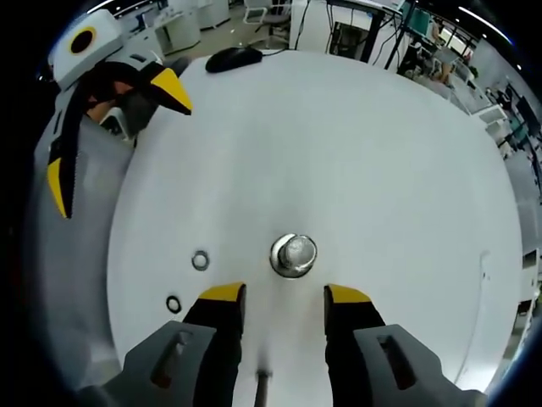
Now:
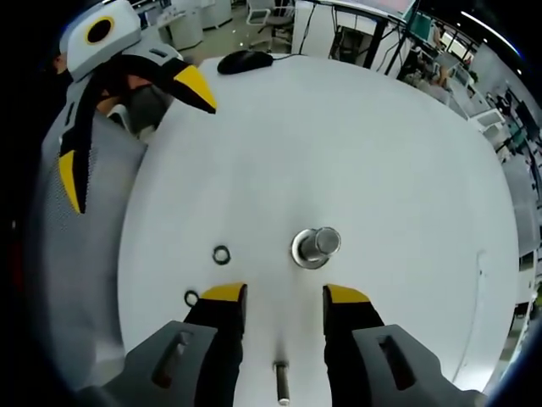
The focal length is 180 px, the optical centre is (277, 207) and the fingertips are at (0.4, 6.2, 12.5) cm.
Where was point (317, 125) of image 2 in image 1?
[306, 121]
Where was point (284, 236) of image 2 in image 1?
[266, 242]
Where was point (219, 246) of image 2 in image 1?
[199, 251]
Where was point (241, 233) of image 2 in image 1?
[224, 238]
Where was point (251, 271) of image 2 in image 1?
[231, 277]
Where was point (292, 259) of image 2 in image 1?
[272, 266]
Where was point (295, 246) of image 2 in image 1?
[275, 252]
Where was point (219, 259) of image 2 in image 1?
[198, 264]
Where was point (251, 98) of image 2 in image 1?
[237, 96]
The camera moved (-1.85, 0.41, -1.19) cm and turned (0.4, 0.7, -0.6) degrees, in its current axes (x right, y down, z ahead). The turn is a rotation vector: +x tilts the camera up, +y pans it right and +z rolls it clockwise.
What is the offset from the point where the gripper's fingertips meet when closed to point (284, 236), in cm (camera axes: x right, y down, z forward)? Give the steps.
Same point in image 1: (266, 242)
Lens distortion: small
With the camera's turn undone = (266, 242) rotated by (-0.4, -0.7, 0.6) degrees = (263, 243)
Disparity in x = 263 - 284 = -21 px
Pixels from centre = 263 - 277 = -14 px
Depth = (focal length * move right - pixels from centre * move ahead) / disparity = (180 * (-1.85) - (-14) * (-1.19)) / (-21) = (-333 - 16.66) / (-21) = -349.66 / (-21) = 16.7 cm
Right of the camera = (x - centre x) * depth / focal length = (284 - 277) * 16.7 / 180 = 0.6 cm
Down from the camera = (y - centre y) * depth / focal length = (236 - 207) * 16.7 / 180 = 2.7 cm
From the fingertips = (right, down, depth) - fingertips = (0.6, 2.7, 16.7) - (0.4, 6.2, 12.5) = (0.2, -3.5, 4.2) cm
If I closed now, would that point be between the fingertips? no
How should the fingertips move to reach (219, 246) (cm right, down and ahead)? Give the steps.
Same point in image 1: (199, 251)
Lens distortion: too large to triangulate
Estimated depth ~ 16.4 cm
Right of the camera ~ -5.5 cm
Down from the camera ~ 3.8 cm
From the fingertips = (right, down, depth) - fingertips = (-5.5, 3.8, 16.4) - (0.4, 6.2, 12.5) = (-5.9, -2.4, 3.9) cm
If I closed now, would that point be between the fingertips? no
